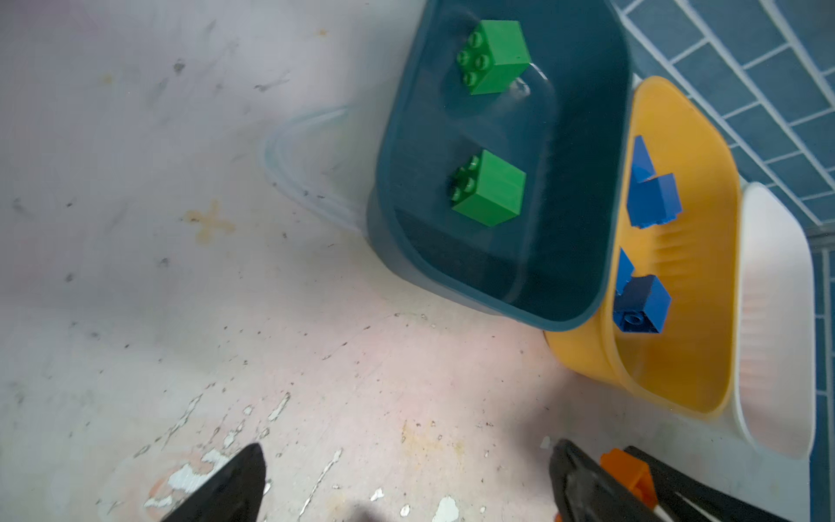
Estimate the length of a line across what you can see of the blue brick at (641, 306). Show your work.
Real size ≈ 4.8 cm
Opposite edges: (641, 332), (643, 277)
Apparent size = sqrt((643 - 641)^2 + (332 - 277)^2) = 55 px
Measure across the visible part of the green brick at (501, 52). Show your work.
Real size ≈ 5.1 cm
Opposite edges: (459, 65), (526, 46)
Apparent size = sqrt((526 - 459)^2 + (65 - 46)^2) = 70 px
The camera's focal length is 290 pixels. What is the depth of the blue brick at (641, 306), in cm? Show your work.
Distance from the camera = focal length * real size / apparent size = 290 * 4.8 / 55 = 25.3 cm
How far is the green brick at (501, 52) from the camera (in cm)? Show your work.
Distance from the camera = focal length * real size / apparent size = 290 * 5.1 / 70 = 21.1 cm
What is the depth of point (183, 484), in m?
0.15
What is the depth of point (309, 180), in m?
0.18
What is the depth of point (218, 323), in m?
0.16
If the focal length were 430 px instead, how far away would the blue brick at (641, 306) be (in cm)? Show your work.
Distance from the camera = focal length * real size / apparent size = 430 * 4.8 / 55 = 37.5 cm
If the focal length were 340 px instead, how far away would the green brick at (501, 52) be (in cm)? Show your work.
Distance from the camera = focal length * real size / apparent size = 340 * 5.1 / 70 = 24.8 cm
